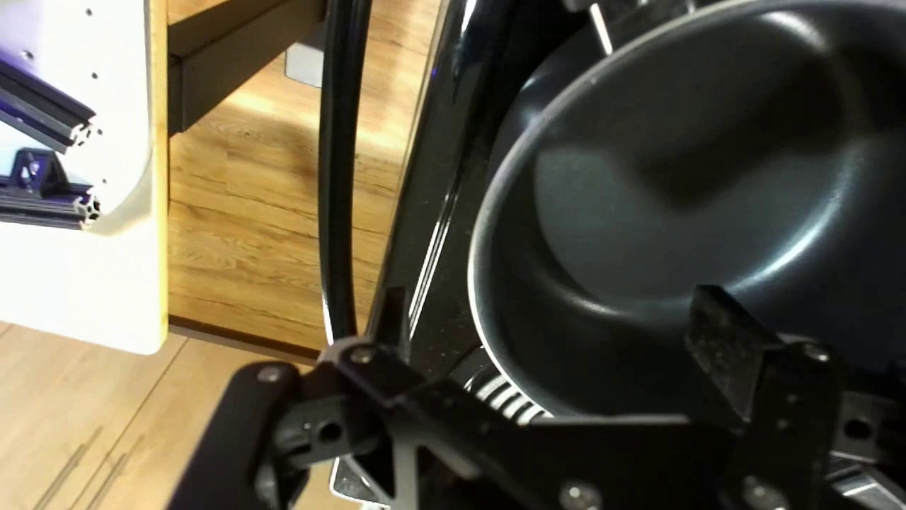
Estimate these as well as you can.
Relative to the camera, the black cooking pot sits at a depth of 0.24 meters.
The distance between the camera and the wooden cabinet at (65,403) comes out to 1.24 meters.
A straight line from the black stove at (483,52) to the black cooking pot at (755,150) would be 0.14 meters long.
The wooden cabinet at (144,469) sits 1.16 meters from the camera.
